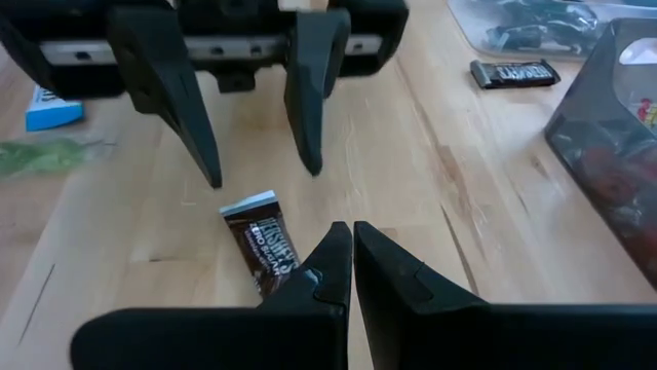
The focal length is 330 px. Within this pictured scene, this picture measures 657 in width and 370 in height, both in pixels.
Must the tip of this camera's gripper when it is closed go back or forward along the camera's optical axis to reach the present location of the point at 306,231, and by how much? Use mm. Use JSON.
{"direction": "forward", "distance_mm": 77}

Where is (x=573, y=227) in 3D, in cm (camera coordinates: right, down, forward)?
(15.3, 2.8, 20.6)

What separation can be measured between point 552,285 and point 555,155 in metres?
0.109

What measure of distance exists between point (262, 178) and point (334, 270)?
0.468 ft

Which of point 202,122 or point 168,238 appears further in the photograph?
point 168,238

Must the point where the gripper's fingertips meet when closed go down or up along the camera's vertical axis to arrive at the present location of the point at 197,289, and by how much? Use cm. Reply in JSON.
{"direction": "down", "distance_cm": 3.3}

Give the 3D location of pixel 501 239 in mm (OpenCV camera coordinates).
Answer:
(103, 34, 196)

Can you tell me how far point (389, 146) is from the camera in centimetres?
23.4

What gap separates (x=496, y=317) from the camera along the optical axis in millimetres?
36

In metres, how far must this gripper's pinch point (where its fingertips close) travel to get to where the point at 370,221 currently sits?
0.087

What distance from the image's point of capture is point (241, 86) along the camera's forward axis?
207 millimetres

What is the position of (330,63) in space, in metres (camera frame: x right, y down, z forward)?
(0.002, -0.063, 0.177)

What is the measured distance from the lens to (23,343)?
5.54 inches

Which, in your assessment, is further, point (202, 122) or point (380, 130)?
point (380, 130)

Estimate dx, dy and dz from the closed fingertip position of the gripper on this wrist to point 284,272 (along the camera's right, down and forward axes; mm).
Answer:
(-31, 25, 53)

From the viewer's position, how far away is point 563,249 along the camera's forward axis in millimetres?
196

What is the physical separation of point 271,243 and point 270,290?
0.079 ft

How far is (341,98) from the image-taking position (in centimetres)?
26.2

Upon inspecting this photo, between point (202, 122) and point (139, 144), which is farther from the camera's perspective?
point (139, 144)

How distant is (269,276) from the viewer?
162 millimetres

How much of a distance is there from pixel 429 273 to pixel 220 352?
0.160ft

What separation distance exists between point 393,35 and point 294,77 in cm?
6.9

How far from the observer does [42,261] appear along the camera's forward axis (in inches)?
6.38

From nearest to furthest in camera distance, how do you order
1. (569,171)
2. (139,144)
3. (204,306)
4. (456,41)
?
(204,306), (139,144), (569,171), (456,41)

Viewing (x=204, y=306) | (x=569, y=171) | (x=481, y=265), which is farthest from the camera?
(x=569, y=171)

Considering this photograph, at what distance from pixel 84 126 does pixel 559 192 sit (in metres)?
0.319

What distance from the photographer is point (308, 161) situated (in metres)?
0.153
